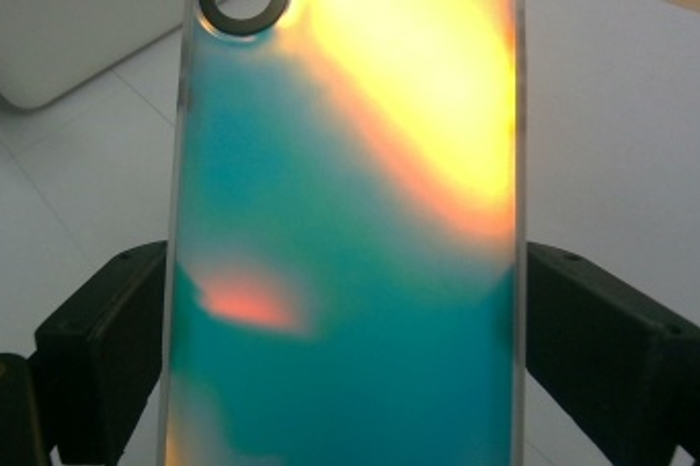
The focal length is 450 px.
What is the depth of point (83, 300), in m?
0.069
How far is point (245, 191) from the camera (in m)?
0.083
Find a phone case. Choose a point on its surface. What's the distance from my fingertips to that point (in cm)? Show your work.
Where the fingertips would meet: at (334, 272), depth ~ 11.2 cm
Phone case: at (345, 267), depth ~ 8.2 cm
Forward = object depth - fingertip depth = 8.2 - 11.2 = -3.0 cm
Right of the fingertips ~ 0.0 cm
Down from the fingertips ~ -0.3 cm
Distance = sqrt(forward**2 + right**2 + down**2) = sqrt((-3.0)**2 + 0.0**2 + (-0.3)**2) = 3.0 cm
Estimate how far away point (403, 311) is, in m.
0.082
